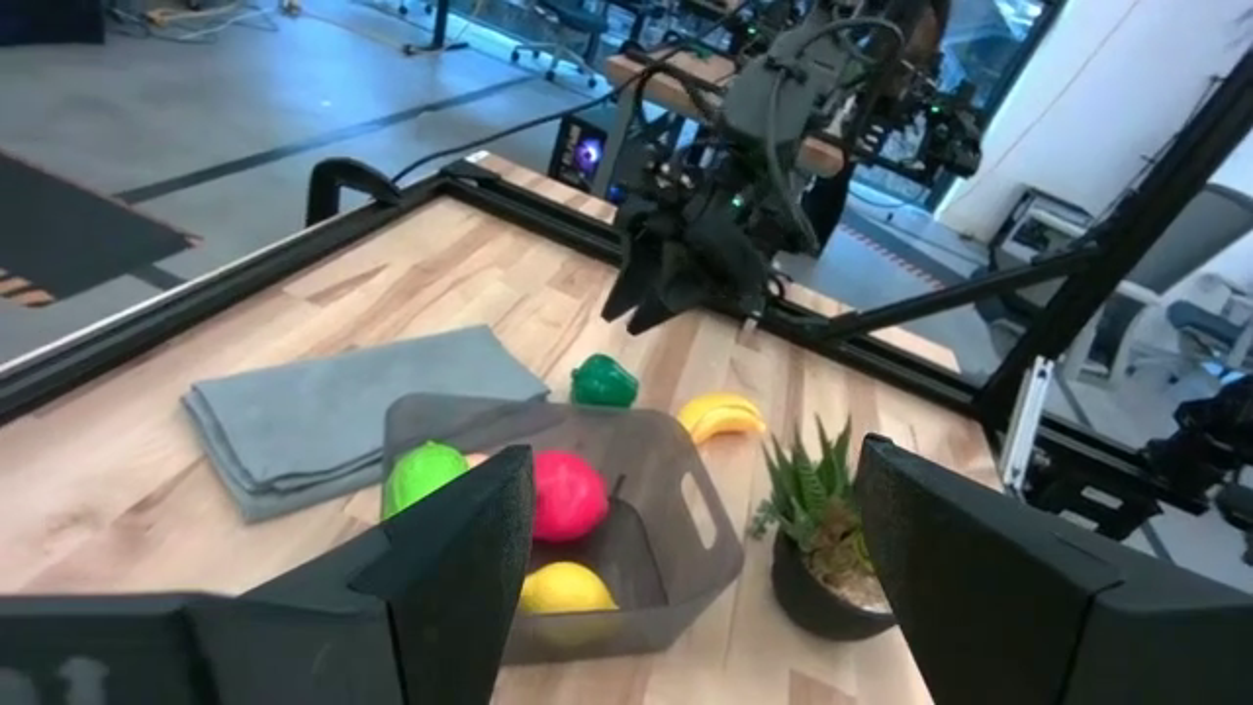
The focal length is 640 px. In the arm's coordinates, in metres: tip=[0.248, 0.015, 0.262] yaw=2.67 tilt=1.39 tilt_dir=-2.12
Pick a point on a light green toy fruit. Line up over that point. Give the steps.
Light green toy fruit: at (433, 463)
Spot straight below the gripper: below the image
Offset right in the image: about -0.057 m
Offset up in the image: about 0.183 m
Image right, in the arm's axes = (cos(yaw), sin(yaw)) = (cos(2.67), sin(2.67)) = (-0.891, 0.454)
Image up, in the arm's axes = (-sin(yaw), cos(yaw)) = (-0.454, -0.891)
Move = offset right * image right + offset up * image up = -0.057 * (-0.891, 0.454) + 0.183 * (-0.454, -0.891) = (-0.032, -0.189) m
Goal = tip + move = (0.248, 0.015) + (-0.032, -0.189) = (0.216, -0.174) m
Distance to move = sqrt((-0.032)^2 + (-0.189)^2) = 0.192 m
Already lined up (within 0.02 m)? 0.192 >= 0.02, so no
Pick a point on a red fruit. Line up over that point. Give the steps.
Red fruit: at (572, 498)
Spot straight below the gripper: below the image
Offset right in the image: about 0.028 m
Offset up in the image: about 0.210 m
Image right, in the arm's axes = (cos(yaw), sin(yaw)) = (cos(2.67), sin(2.67)) = (-0.891, 0.454)
Image up, in the arm's axes = (-sin(yaw), cos(yaw)) = (-0.454, -0.891)
Move = offset right * image right + offset up * image up = 0.028 * (-0.891, 0.454) + 0.210 * (-0.454, -0.891) = (-0.120, -0.174) m
Goal = tip + move = (0.248, 0.015) + (-0.120, -0.174) = (0.128, -0.159) m
Distance to move = sqrt((-0.120)^2 + (-0.174)^2) = 0.211 m
Already lined up (within 0.02 m)? 0.211 >= 0.02, so no
